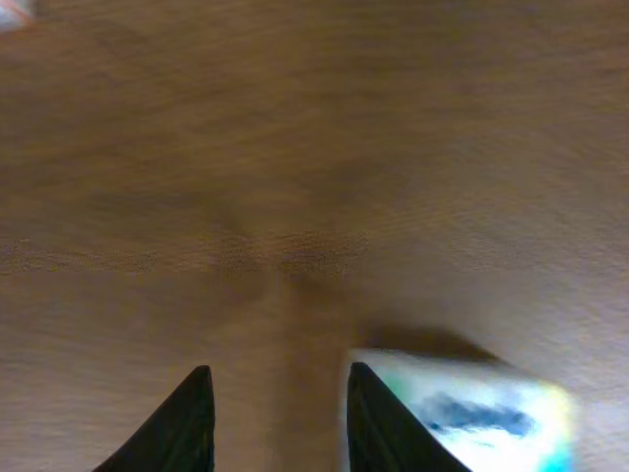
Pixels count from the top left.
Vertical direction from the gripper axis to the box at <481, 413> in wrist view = down
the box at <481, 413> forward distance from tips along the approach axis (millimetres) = 23
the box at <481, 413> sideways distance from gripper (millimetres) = right by 62
